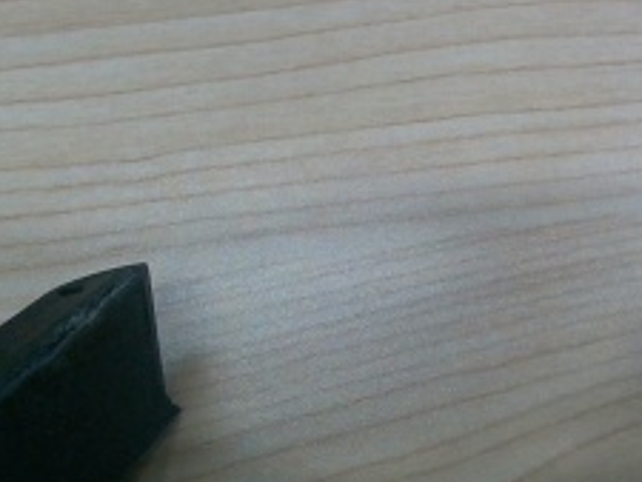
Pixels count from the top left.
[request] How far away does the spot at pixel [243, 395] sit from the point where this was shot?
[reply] 3.9in.
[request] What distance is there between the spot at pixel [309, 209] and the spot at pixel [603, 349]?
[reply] 2.2in.
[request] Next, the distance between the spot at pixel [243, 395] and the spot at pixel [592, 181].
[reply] 2.8in.
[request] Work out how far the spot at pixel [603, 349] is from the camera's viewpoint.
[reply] 3.7in.
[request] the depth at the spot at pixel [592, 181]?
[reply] 4.3in.
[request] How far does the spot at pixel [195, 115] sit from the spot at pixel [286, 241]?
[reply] 1.3in.
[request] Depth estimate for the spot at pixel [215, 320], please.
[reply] 4.2in.
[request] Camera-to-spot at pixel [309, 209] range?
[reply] 4.5in.
